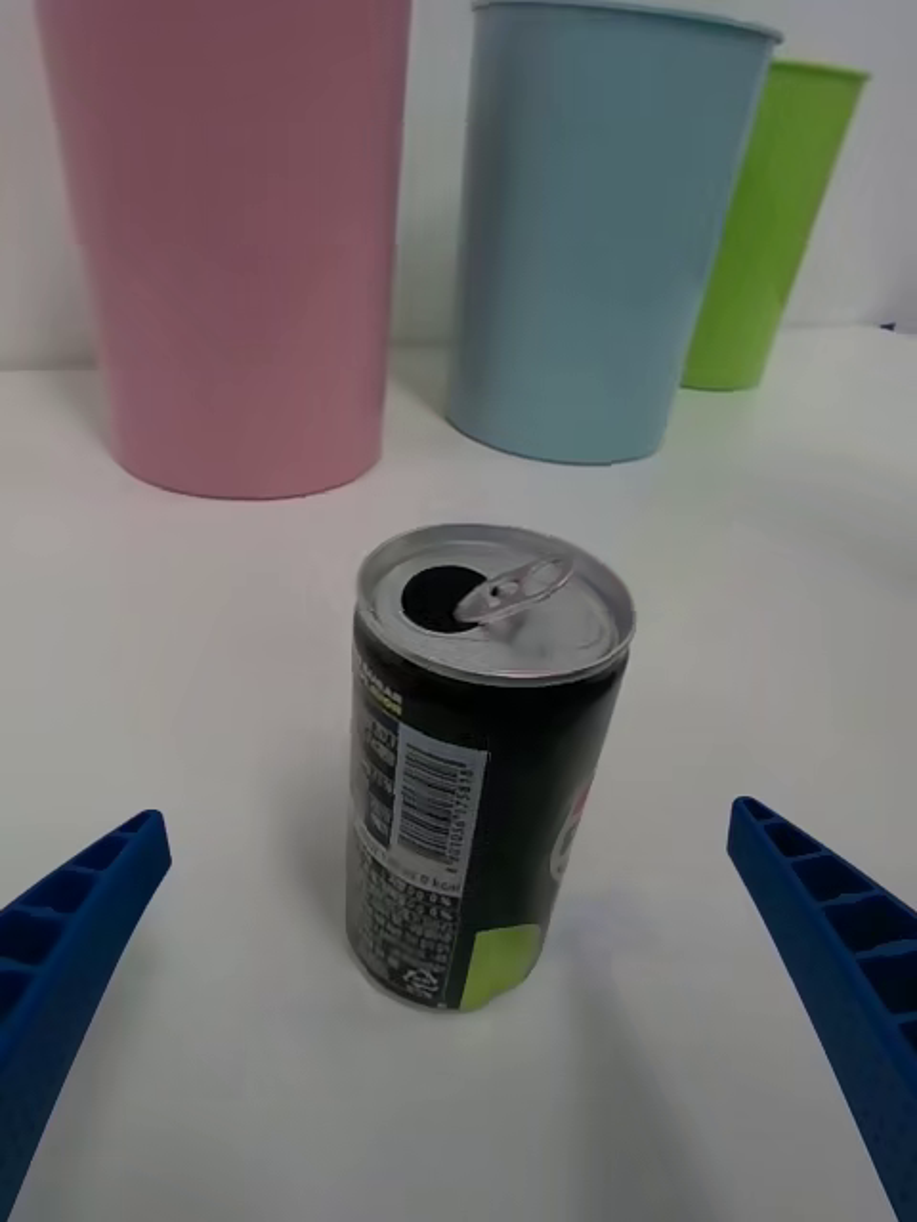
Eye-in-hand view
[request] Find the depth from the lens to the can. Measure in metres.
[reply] ~0.130m
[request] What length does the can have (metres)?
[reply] ~0.113m
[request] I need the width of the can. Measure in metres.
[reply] ~0.048m
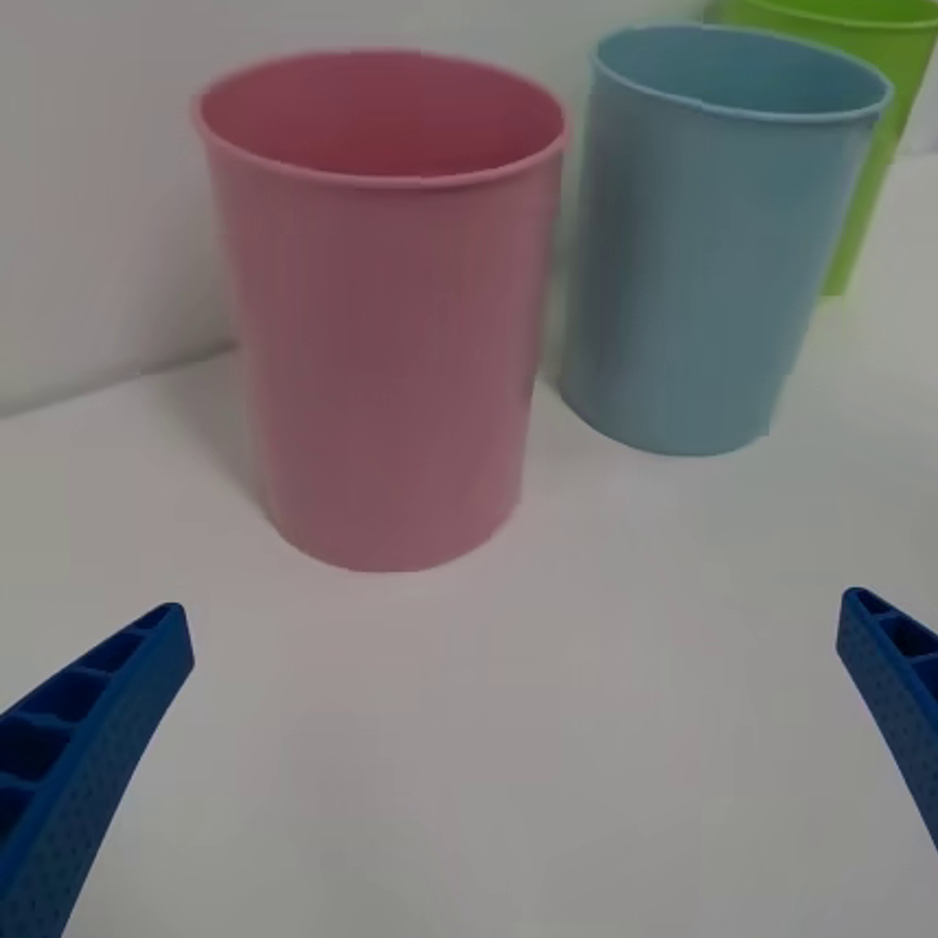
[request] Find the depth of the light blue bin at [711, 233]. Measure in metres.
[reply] ~0.457m
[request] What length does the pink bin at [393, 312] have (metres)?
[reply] ~0.270m
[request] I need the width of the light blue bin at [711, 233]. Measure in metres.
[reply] ~0.151m
